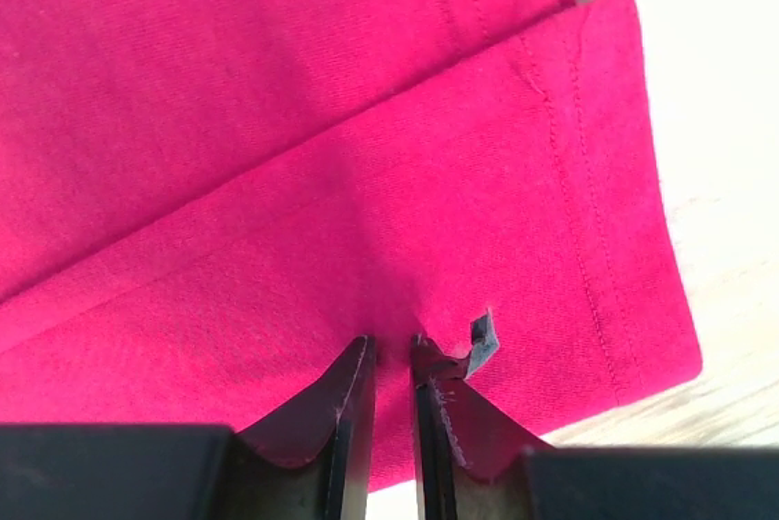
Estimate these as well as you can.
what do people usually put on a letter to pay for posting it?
a postage stamp
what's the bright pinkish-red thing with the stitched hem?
it's a piece of folded fabric, probably a garment like a t-shirt.
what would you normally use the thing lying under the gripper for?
it looks like a piece of clothing, so it's normally for wearing.
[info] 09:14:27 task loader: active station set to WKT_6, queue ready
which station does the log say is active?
the active station is WKT_6.
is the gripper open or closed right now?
open, with a gap
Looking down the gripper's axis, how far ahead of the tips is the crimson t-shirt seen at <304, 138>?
2.3 centimetres.
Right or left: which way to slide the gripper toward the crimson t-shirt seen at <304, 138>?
Left.
